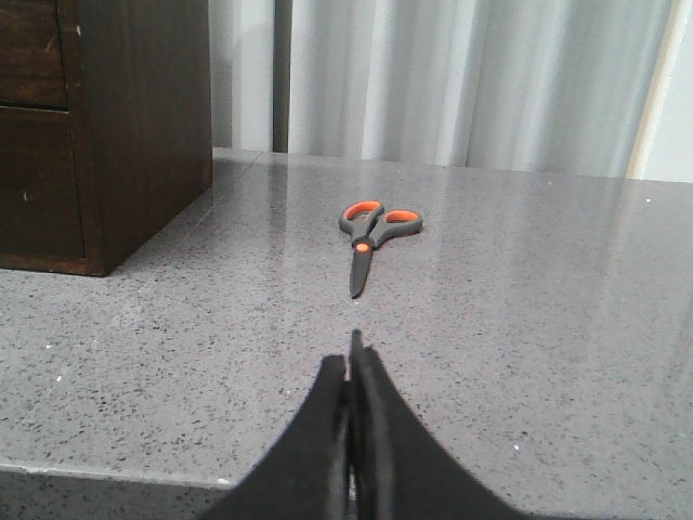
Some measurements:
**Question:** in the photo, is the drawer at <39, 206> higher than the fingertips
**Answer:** Yes.

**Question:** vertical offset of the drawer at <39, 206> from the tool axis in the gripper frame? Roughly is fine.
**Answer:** It's 0.03 metres down.

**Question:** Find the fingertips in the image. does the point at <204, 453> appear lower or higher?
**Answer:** The point at <204, 453> is lower in the image.

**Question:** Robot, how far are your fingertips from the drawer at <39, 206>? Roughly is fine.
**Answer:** Something like 0.32 metres.

